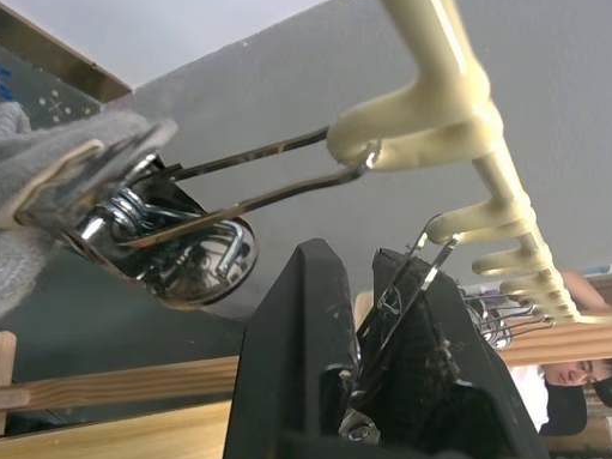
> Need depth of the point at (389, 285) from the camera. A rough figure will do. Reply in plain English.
The distance from the camera to the point at (389, 285) is 8 cm.
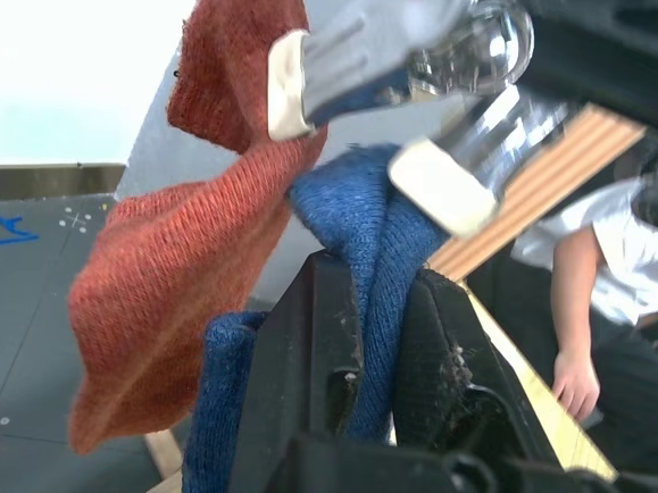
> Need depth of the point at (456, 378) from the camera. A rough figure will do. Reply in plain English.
The distance from the camera to the point at (456, 378) is 6 cm.
